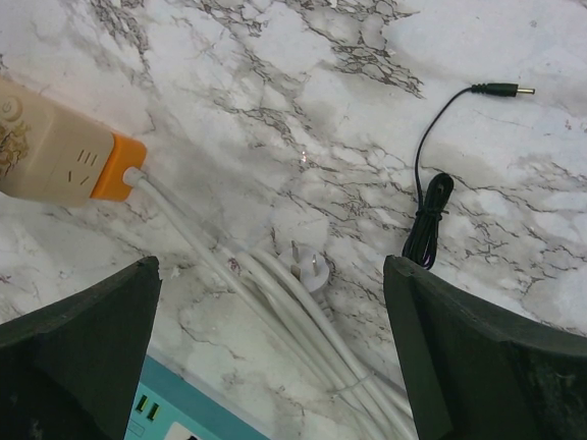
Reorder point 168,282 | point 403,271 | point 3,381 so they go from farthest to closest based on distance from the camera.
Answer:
1. point 168,282
2. point 403,271
3. point 3,381

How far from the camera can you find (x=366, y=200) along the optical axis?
26.9cm

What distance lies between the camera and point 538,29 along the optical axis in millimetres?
251

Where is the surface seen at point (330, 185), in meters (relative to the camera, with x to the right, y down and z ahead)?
(0.025, -0.023, 0.273)

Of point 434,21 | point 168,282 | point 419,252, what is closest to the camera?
point 419,252

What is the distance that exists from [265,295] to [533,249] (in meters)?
0.17

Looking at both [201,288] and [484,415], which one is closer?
[484,415]

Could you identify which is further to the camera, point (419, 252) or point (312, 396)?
point (312, 396)

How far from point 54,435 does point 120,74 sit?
0.29m

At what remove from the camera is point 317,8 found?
0.28 metres

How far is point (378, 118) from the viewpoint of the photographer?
268mm

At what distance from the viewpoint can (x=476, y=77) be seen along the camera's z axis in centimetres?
25.7

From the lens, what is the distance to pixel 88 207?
30.8cm

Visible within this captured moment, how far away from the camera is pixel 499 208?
0.830 feet

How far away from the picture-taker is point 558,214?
0.809 feet

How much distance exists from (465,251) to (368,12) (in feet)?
0.57

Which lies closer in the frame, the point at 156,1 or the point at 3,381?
the point at 3,381

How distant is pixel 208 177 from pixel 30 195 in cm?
11.2

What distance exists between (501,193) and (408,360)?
0.17m

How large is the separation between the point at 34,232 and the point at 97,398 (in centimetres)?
27.3

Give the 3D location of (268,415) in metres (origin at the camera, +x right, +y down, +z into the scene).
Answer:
(-0.017, 0.136, 0.278)

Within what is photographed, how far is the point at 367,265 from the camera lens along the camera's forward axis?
26.8 cm

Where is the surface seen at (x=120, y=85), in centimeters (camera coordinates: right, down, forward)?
(-13.4, -10.5, 30.5)
